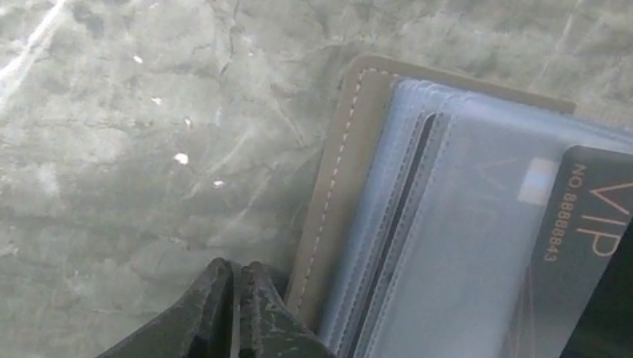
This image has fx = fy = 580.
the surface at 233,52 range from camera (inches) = 5.4
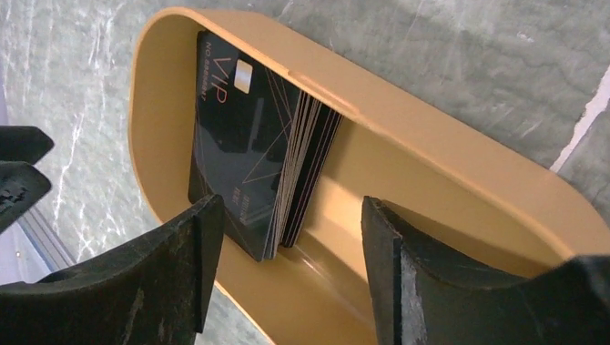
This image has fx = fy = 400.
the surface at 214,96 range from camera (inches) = 6.3
